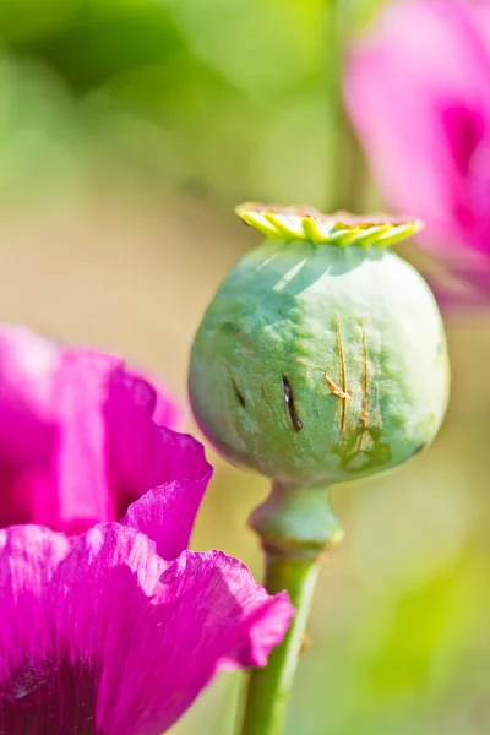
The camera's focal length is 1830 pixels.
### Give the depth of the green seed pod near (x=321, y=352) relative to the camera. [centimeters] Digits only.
30

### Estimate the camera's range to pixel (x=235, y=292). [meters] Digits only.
0.31

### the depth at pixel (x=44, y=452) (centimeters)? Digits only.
38

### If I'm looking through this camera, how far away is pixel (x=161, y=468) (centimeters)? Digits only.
33

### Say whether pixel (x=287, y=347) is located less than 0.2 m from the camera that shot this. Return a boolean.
False

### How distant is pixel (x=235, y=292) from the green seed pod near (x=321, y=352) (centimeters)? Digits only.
2

